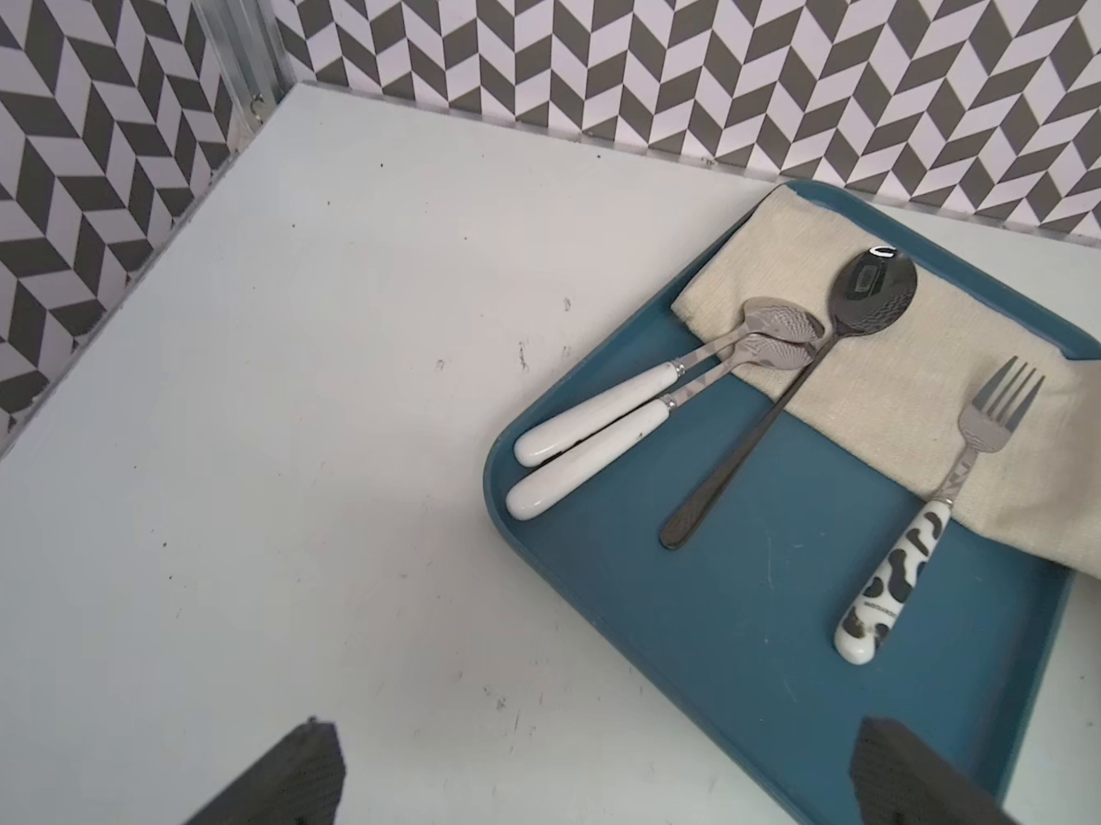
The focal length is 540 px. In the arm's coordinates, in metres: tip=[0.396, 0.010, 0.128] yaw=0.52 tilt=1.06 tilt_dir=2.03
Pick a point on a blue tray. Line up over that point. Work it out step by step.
Blue tray: at (721, 616)
Where the gripper would land: (524, 769)
Offset right in the image ≈ 0.082 m
Offset up in the image ≈ 0.052 m
Image right, in the arm's axes = (cos(yaw), sin(yaw)) = (cos(0.52), sin(0.52)) = (0.868, 0.497)
Image up, in the arm's axes = (-sin(yaw), cos(yaw)) = (-0.497, 0.868)
Move = offset right × image right + offset up × image up = 0.082 × (0.868, 0.497) + 0.052 × (-0.497, 0.868) = (0.045, 0.086) m
Goal = tip + move = (0.396, 0.010) + (0.045, 0.086) = (0.441, 0.096) m
Distance to move = √(0.045² + 0.086²) = 0.097 m
Lined up already (within 0.02 m)? 0.097 ≥ 0.02, so no
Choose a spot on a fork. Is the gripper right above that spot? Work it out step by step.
Fork: at (987, 423)
Where the gripper would land: (524, 769)
Offset right in the image ≈ 0.230 m
Offset up in the image ≈ 0.142 m
Image right, in the arm's axes = (cos(yaw), sin(yaw)) = (cos(0.52), sin(0.52)) = (0.868, 0.497)
Image up, in the arm's axes = (-sin(yaw), cos(yaw)) = (-0.497, 0.868)
Move = offset right × image right + offset up × image up = 0.230 × (0.868, 0.497) + 0.142 × (-0.497, 0.868) = (0.129, 0.238) m
Goal = tip + move = (0.396, 0.010) + (0.129, 0.238) = (0.525, 0.248) m
Distance to move = √(0.129² + 0.238²) = 0.271 m
Lined up (within 0.02 m)? 0.271 ≥ 0.02, so no
